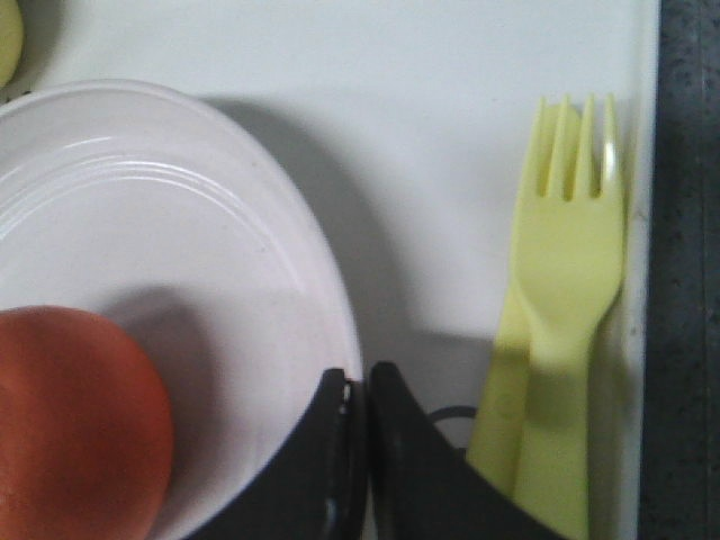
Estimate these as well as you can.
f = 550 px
Depth to the point at [356, 437], please.
Answer:
10.6 cm
Where along the depth axis is the point at [543, 422], counting from the camera?
Answer:
11.4 cm
At what distance from the camera does the point at [563, 434] appear?
Answer:
11.3 cm
Find the depth of the point at [492, 263].
Answer:
13.6 cm
Between the point at [93, 459] and the point at [563, 434], how far is it?
Answer:
10.0 cm
I'd like to know which is nearer the camera: the point at [81, 222] or the point at [363, 384].
Answer:
the point at [363, 384]
How far away does the point at [93, 459] sit from the point where this was shot?
Answer:
12.2 cm
Kindly provide the distance between the point at [81, 222] and the point at [492, 263].
Answer:
13.5 cm
